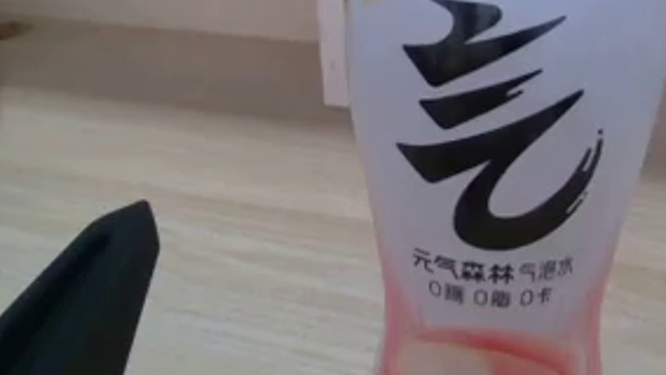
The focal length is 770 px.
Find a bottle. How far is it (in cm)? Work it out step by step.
Position in the image: (503, 207)
Edge pixels: (369, 195), (631, 195)
Apparent size = 631 - 369 = 262 px
True size ≈ 5.4 cm
Depth = focal length × true size / apparent size = 770 × 5.4 / 262 = 15.9 cm
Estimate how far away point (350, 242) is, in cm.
35.8
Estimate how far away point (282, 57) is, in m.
0.552
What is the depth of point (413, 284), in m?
0.167
